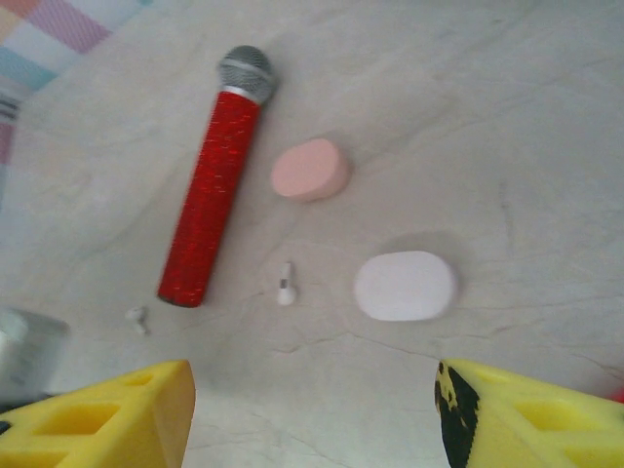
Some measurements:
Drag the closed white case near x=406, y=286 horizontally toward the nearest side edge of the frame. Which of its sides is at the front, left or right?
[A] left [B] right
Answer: B
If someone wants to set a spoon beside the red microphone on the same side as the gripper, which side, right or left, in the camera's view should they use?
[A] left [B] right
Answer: B
